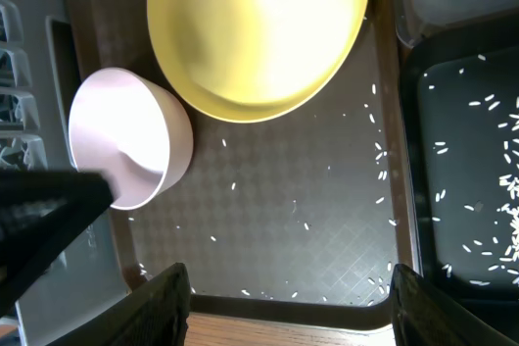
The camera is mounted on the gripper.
You point straight at the yellow plate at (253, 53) after moving 3 cm left and 5 cm up.
The side of the gripper that the white bowl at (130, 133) is on is the left.
Measured from the fingertips, the black tray at (463, 171) is 17 cm away.
